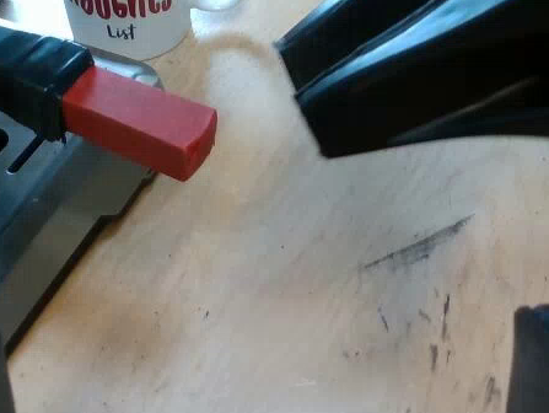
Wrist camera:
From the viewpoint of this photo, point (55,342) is 0.347 m away.
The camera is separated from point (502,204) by 0.408 m.
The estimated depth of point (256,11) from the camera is 0.516 m.
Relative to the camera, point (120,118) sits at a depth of 0.226 m.
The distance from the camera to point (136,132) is 0.224 m.
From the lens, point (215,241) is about 0.387 m away.
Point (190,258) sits 0.380 m from the camera.
